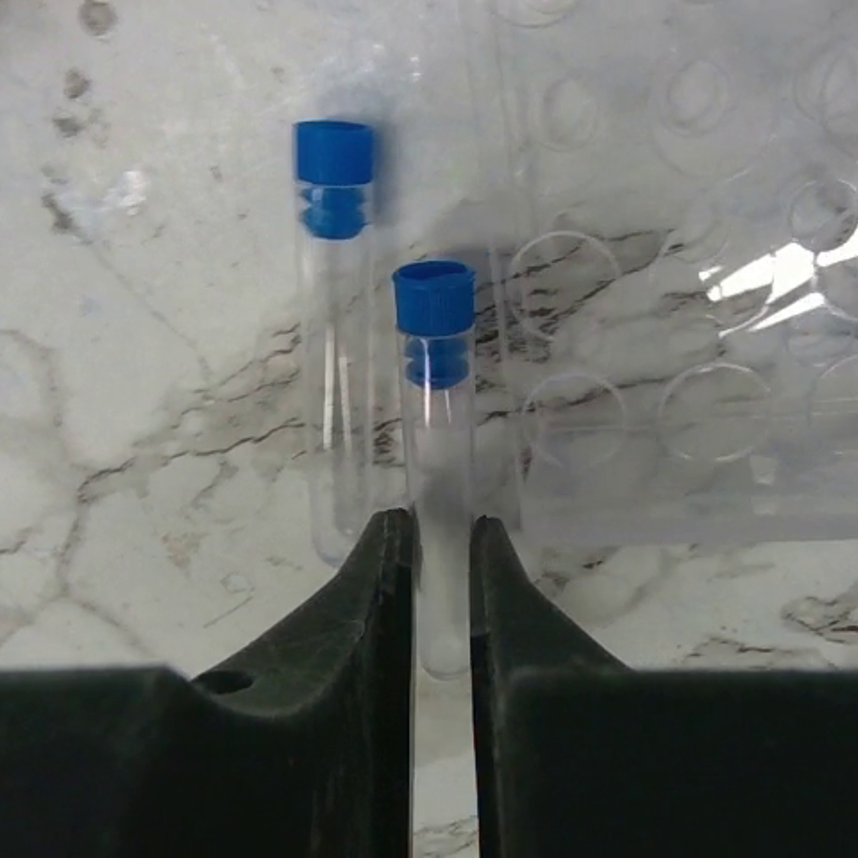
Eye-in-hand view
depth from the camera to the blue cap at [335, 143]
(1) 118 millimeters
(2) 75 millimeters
1
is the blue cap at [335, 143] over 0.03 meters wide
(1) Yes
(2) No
2
